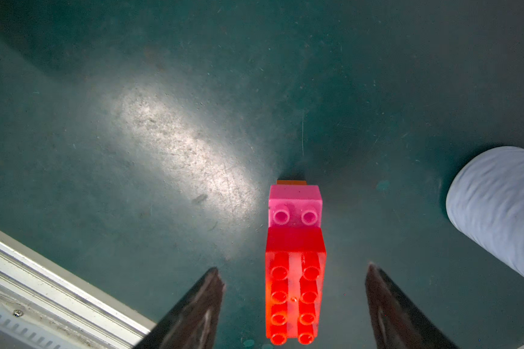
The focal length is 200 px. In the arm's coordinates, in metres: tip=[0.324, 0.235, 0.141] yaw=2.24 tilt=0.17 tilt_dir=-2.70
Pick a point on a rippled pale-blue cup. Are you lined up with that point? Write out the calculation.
Rippled pale-blue cup: at (509, 212)
Spot straight below the gripper: (286, 256)
Offset right in the image ≈ 0.197 m
Offset up in the image ≈ -0.010 m, ignoring height (the point only appears above the landing spot because of the viewpoint)
Image right, in the arm's axes = (cos(yaw), sin(yaw)) = (cos(2.24), sin(2.24)) = (-0.620, 0.784)
Image up, in the arm's axes = (-sin(yaw), cos(yaw)) = (-0.784, -0.620)
Move = offset right · image right + offset up · image up = 0.197 · (-0.620, 0.784) + (-0.010) · (-0.784, -0.620) = (-0.114, 0.161) m
Target = tip + move = (0.324, 0.235) + (-0.114, 0.161) = (0.210, 0.396) m
Distance to move = √((-0.114)² + 0.161²) = 0.197 m
Lined up (within 0.02 m)? 0.197 ≥ 0.02, so no
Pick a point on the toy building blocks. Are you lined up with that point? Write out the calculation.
Toy building blocks: at (295, 269)
Spot straight below the gripper: (286, 256)
Offset right in the image ≈ 0.005 m
Offset up in the image ≈ -0.008 m
Image right, in the arm's axes = (cos(yaw), sin(yaw)) = (cos(2.24), sin(2.24)) = (-0.620, 0.784)
Image up, in the arm's axes = (-sin(yaw), cos(yaw)) = (-0.784, -0.620)
Move = offset right · image right + offset up · image up = 0.005 · (-0.620, 0.784) + (-0.008) · (-0.784, -0.620) = (0.003, 0.009) m
Target = tip + move = (0.324, 0.235) + (0.003, 0.009) = (0.327, 0.244) m
Distance to move = √(0.003² + 0.009²) = 0.009 m
Lined up (within 0.02 m)? 0.009 < 0.02, so yes
